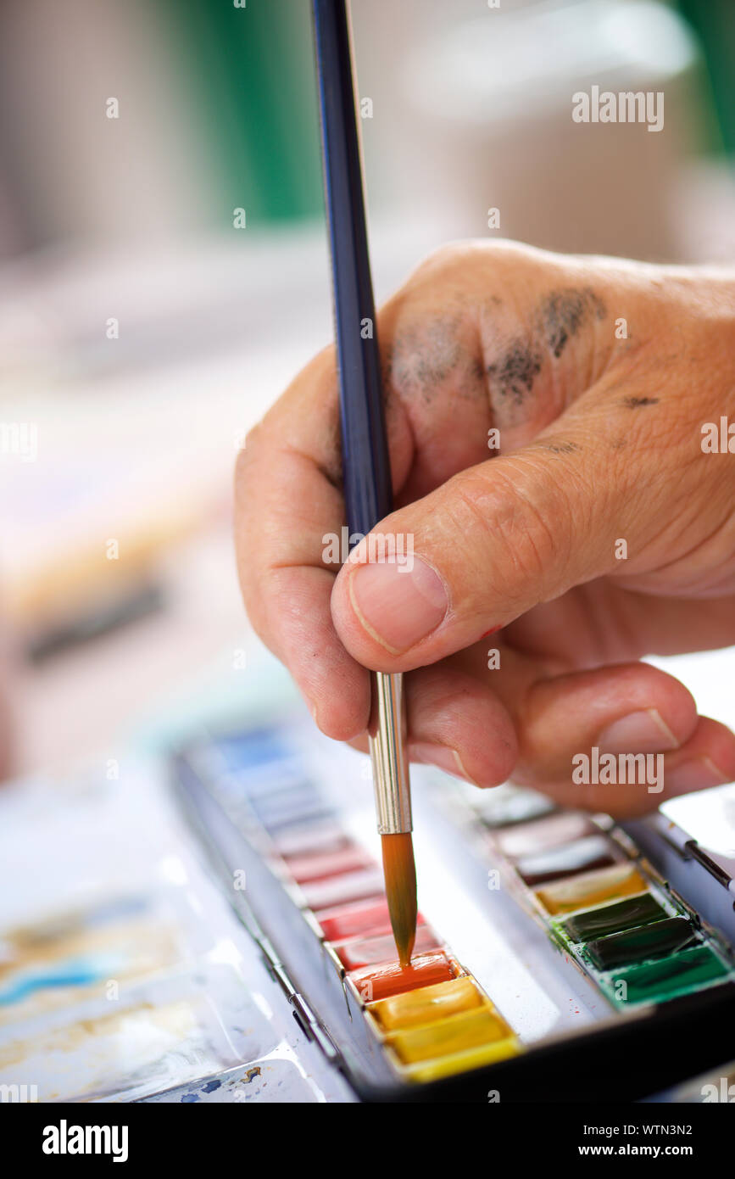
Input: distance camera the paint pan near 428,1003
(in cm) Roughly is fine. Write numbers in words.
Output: twenty-four centimetres
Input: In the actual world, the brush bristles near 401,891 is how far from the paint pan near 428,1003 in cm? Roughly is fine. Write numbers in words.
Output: two centimetres
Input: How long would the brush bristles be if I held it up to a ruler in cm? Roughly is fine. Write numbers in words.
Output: two centimetres
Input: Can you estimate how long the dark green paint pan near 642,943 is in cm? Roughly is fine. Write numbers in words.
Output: two centimetres
